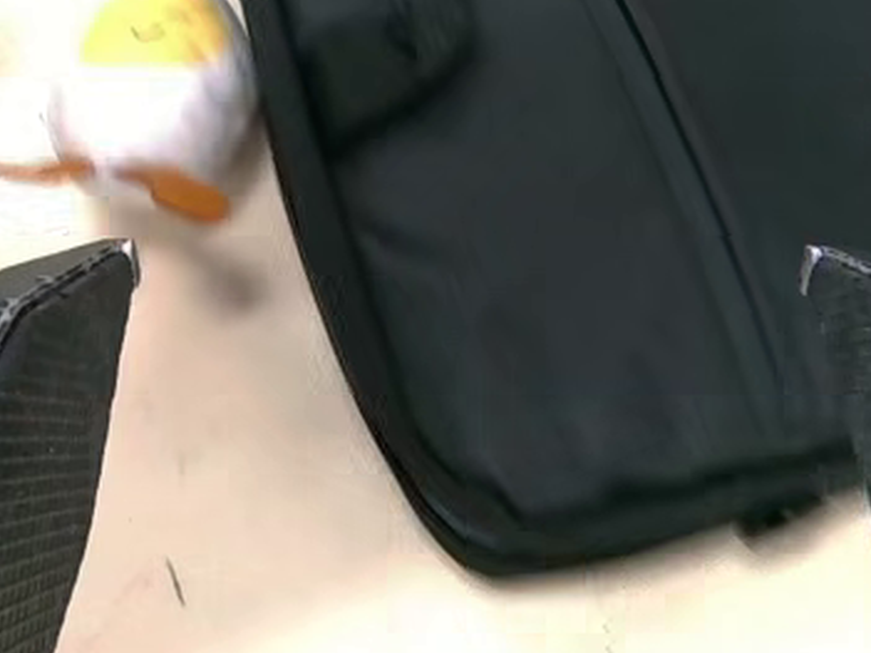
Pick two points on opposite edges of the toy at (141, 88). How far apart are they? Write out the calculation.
Physical span ≈ 5.2 cm
Edge pixels: (65, 72), (251, 113)
Apparent span = √((251 - 65)² + (113 - 72)²) = 190 px
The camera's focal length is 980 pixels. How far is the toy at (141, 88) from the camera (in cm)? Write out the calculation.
Depth = focal length × physical span / apparent span = 980 × 5.2 / 190 = 26.8 cm
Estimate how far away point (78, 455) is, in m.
0.086
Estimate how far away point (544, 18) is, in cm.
29.2
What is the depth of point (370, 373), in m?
0.230
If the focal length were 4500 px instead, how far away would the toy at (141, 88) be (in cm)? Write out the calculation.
Depth = focal length × physical span / apparent span = 4500 × 5.2 / 190 = 123.2 cm
